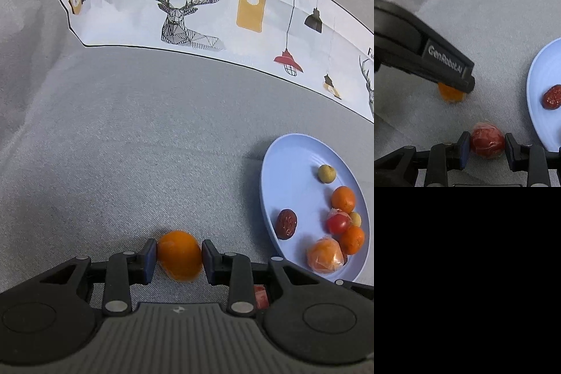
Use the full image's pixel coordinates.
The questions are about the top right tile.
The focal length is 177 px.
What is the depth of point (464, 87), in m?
0.120
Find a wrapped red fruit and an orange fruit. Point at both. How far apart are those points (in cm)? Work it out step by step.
Wrapped red fruit: pixel (487, 142), depth ≈ 13.2 cm
Orange fruit: pixel (450, 96), depth ≈ 18.8 cm
Difference in the image plane ≈ 5.3 cm
Depth difference = 18.8 − 13.2 = 5.6 cm
Straight-line distance = √(difference in the image plane² + depth difference²) = √(5.3² + 5.6²) = 7.7 cm
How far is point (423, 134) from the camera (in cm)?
19.1
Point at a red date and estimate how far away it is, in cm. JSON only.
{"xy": [555, 96], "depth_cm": 17.7}
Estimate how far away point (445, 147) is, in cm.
9.6
